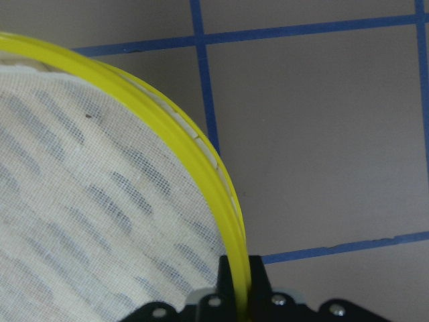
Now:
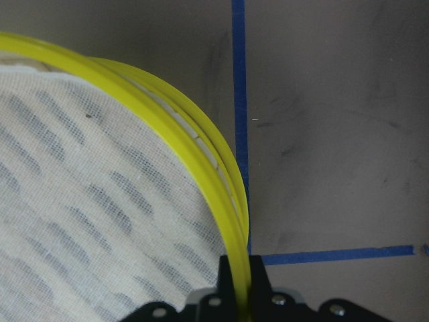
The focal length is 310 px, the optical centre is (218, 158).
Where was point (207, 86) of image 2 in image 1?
out of view
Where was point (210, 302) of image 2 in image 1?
on the gripper
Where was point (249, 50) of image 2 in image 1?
out of view
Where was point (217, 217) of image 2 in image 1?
moved
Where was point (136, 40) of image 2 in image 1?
out of view
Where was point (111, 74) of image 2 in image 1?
moved
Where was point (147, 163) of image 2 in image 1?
moved
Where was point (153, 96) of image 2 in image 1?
moved
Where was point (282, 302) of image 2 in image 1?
on the gripper
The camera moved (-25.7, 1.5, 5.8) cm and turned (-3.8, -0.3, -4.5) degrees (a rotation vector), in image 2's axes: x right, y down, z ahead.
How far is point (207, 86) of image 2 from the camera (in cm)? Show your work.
In image 1: out of view, so can't triangulate
Depth by eye: about 25.0 cm
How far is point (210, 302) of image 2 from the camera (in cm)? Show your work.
In image 1: it moves with the camera, so can't triangulate
Depth by eye: about 11.2 cm
